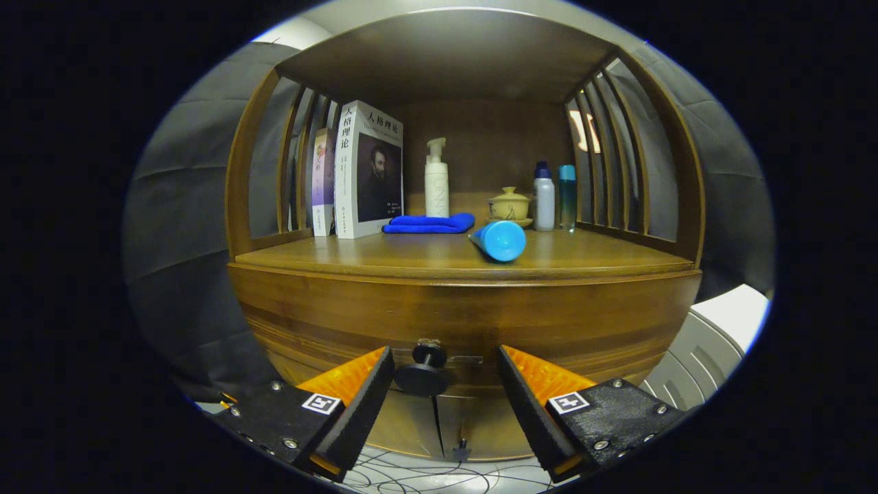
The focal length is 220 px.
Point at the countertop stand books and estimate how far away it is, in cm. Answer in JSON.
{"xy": [368, 171], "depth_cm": 32.9}
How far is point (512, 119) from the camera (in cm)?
42.2
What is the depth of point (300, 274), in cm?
16.4
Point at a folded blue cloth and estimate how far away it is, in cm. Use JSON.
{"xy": [430, 223], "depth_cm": 35.6}
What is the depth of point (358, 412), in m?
0.068
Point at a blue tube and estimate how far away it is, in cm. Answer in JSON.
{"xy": [501, 241], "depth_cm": 16.4}
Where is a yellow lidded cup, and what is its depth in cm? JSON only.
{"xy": [509, 204], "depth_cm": 35.5}
